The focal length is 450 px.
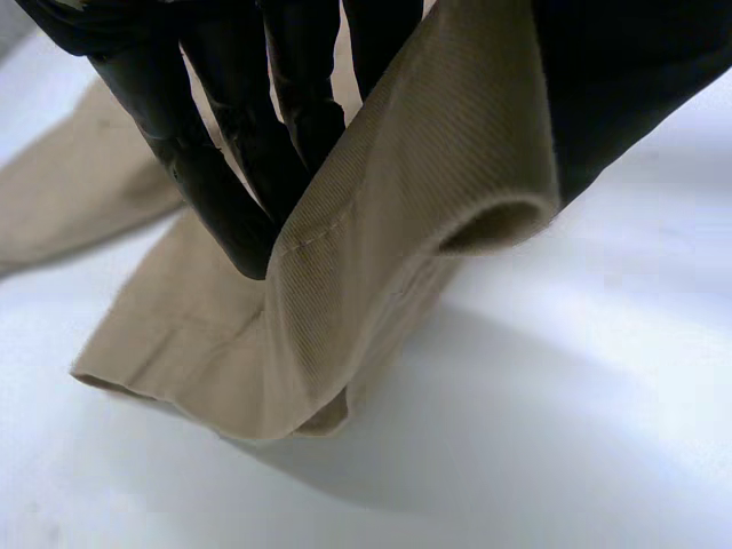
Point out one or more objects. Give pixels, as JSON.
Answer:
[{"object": "trousers", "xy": [378, 263]}]

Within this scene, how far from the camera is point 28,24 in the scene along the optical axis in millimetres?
605
